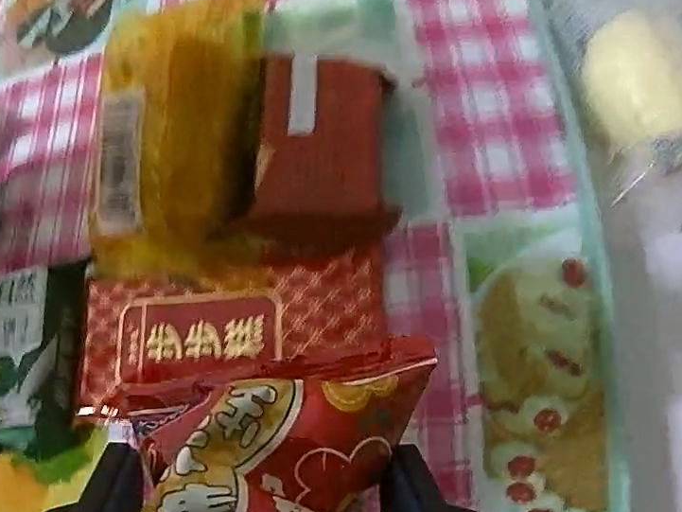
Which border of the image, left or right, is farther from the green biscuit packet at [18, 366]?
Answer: right
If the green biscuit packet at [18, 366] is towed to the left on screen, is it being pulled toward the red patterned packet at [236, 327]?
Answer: no
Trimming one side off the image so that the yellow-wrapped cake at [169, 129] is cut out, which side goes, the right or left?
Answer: left
